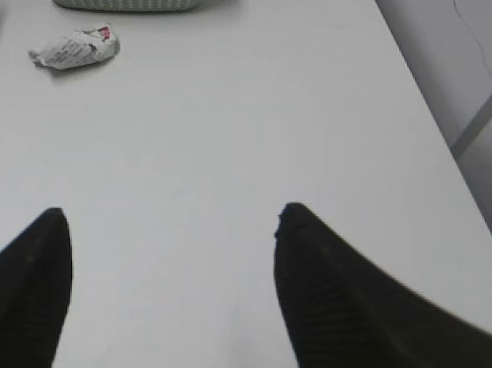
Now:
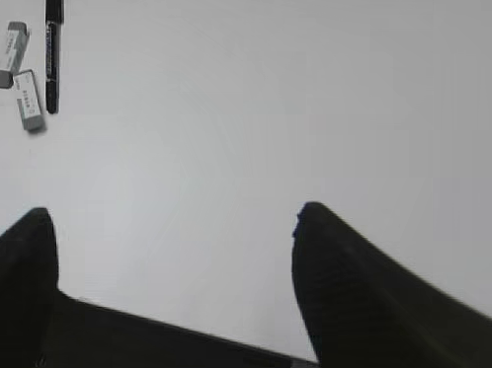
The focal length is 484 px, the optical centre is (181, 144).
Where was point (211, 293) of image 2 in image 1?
[115, 347]
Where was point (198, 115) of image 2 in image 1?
[70, 181]
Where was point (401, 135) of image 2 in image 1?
[252, 159]
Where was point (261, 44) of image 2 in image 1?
[117, 105]
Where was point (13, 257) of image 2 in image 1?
on the gripper
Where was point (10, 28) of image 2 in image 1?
out of view
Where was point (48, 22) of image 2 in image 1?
out of view
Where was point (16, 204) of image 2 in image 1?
out of view
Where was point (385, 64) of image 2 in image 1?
[226, 103]
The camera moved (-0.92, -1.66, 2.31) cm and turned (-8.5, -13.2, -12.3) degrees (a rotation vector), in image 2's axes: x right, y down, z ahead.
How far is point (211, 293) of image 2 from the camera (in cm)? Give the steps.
In image 1: (115, 347)
Lens distortion: small
Corrected for the turn = (115, 347) rotated by (8.5, 13.2, 12.3) degrees = (195, 259)
Parallax in y = 259 - 293 = -34 px
Pixels from centre = 259 - 144 = 115 px
Depth = (focal length · move down - pixels from centre · move ahead) / parallax = (484 · (-1.66) - 115 · 2.31) / (-34) = (-803.44 - 265.65) / (-34) = -1069.09 / (-34) = 31.4 cm
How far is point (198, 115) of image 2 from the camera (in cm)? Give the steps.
In image 1: (70, 181)
Lens distortion: small
Corrected for the turn = (70, 181) rotated by (8.5, 13.2, 12.3) degrees = (185, 97)
Parallax in y = 97 - 115 = -18 px
Pixels from centre = 97 - 144 = -47 px
Depth = (focal length · move down - pixels from centre · move ahead) / parallax = (484 · (-1.66) - (-47) · 2.31) / (-18) = (-803.44 - (-108.57)) / (-18) = -694.87 / (-18) = 38.6 cm
